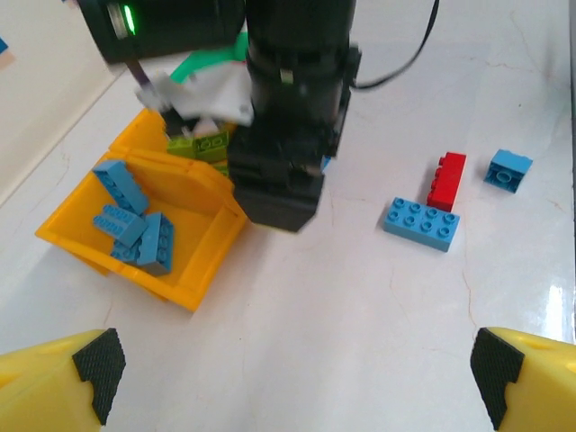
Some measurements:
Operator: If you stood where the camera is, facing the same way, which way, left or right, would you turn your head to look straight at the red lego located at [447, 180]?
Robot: right
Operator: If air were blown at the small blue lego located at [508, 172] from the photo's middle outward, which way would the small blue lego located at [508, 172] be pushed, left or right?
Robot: right
